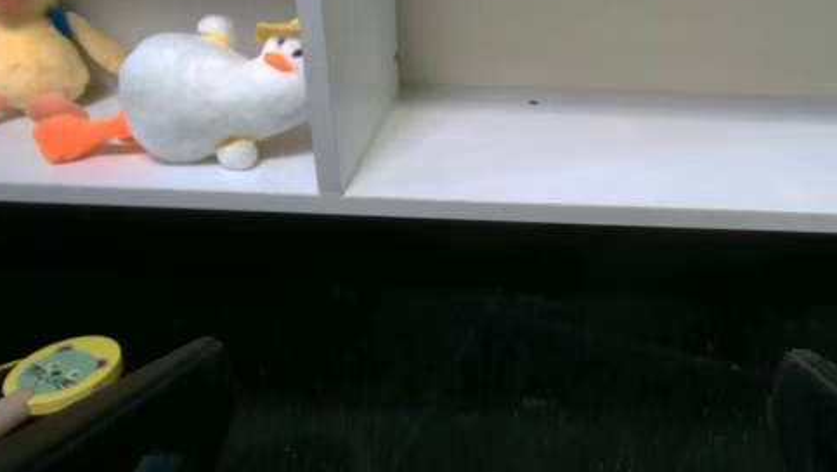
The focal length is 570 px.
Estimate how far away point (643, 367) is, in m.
0.331
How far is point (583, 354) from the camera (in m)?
0.340
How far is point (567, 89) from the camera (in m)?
0.486
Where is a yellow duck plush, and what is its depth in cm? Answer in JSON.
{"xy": [30, 75], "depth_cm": 37.9}
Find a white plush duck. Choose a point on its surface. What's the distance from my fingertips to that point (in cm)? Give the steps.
Where the fingertips would meet: at (504, 353), depth ≈ 9.9 cm
White plush duck: at (212, 101), depth ≈ 32.2 cm
Ahead = object depth − fingertip depth = 32.2 − 9.9 = 22.3 cm
Right of the fingertips ≈ -16.6 cm
Down from the fingertips ≈ -7.5 cm
Total distance = √(ahead² + right² + down²) = √(22.3² + (-16.6)² + (-7.5)²) = 28.8 cm
